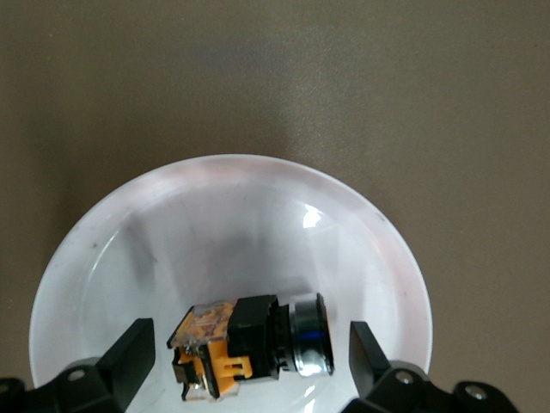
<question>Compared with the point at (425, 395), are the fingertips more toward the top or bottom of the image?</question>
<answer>The fingertips are closer to the top edge than the point at (425, 395).</answer>
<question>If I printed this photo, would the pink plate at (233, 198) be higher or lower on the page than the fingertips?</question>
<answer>In the photo, the pink plate at (233, 198) appears higher than the fingertips.</answer>
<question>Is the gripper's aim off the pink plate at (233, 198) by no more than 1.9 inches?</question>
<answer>no</answer>
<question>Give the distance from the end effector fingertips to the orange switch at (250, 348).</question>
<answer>That's about 32 millimeters.</answer>
